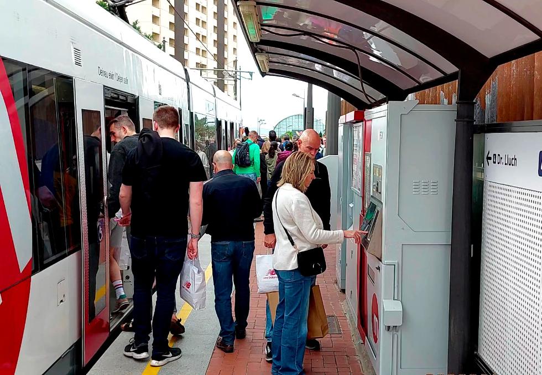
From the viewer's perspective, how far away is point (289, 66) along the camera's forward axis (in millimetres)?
7645

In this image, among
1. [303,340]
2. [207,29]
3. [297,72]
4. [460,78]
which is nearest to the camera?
[460,78]

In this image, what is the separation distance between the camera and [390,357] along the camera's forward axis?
3922 millimetres

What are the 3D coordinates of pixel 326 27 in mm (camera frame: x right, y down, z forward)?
(479, -1378, 4859)

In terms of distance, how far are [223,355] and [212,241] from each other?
39.2 inches

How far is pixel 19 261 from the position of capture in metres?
3.13

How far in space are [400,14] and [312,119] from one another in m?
14.3

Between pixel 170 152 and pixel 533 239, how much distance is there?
2803 mm

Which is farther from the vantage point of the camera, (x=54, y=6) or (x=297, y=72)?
(x=297, y=72)

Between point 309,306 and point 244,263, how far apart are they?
0.75 metres

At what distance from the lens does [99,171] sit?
187 inches

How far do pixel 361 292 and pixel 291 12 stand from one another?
2.47 meters

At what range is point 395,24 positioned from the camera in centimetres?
356

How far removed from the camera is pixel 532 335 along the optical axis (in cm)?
270

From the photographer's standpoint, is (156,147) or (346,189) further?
(346,189)

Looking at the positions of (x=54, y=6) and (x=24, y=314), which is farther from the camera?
(x=54, y=6)

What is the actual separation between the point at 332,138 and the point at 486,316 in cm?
650

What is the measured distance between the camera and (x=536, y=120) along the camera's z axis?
107 inches

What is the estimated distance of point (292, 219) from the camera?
401 cm

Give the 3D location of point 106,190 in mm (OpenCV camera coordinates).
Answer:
(-1436, 24, 4918)

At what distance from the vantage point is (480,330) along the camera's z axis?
350 cm

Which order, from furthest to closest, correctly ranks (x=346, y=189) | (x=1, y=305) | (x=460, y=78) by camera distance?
(x=346, y=189)
(x=460, y=78)
(x=1, y=305)

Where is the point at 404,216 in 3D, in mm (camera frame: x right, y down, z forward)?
(905, 196, 3834)
